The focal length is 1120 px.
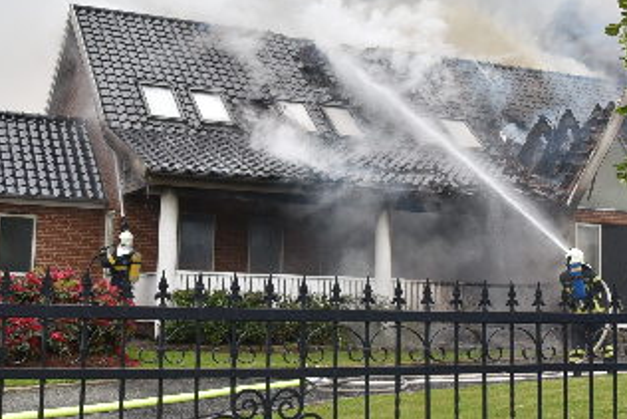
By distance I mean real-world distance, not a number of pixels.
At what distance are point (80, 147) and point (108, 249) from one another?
3.58 meters

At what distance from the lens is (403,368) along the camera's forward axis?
4.35 meters

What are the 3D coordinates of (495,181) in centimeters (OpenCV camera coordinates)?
(359, -55, 2184)

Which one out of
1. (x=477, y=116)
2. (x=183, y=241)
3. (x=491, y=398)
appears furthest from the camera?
(x=477, y=116)

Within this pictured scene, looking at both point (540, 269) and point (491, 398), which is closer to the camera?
point (491, 398)

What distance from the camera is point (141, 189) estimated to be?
768 inches

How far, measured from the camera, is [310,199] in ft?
68.6

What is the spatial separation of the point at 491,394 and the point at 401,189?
29.2 ft

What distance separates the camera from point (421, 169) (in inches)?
836

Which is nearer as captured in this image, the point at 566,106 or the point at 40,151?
the point at 40,151

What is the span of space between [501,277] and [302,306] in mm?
17581

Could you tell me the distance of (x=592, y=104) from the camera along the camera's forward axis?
93.9 feet

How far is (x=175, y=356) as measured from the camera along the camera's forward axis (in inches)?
581

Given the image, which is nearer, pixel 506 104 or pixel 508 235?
pixel 508 235

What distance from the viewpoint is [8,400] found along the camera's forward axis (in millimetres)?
11218

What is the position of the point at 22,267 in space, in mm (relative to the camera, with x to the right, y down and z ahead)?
(-5222, 1020, 20700)

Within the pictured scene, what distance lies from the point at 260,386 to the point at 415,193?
9232 millimetres

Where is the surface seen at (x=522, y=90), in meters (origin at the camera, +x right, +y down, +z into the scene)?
(5.29, -3.01, 27.79)

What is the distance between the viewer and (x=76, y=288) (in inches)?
613

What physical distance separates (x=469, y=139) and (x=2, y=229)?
974 cm

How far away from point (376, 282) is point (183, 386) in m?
8.32

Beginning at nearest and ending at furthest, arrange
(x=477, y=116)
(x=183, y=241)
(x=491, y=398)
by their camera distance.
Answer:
(x=491, y=398) < (x=183, y=241) < (x=477, y=116)

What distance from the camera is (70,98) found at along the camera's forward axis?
82.7 feet
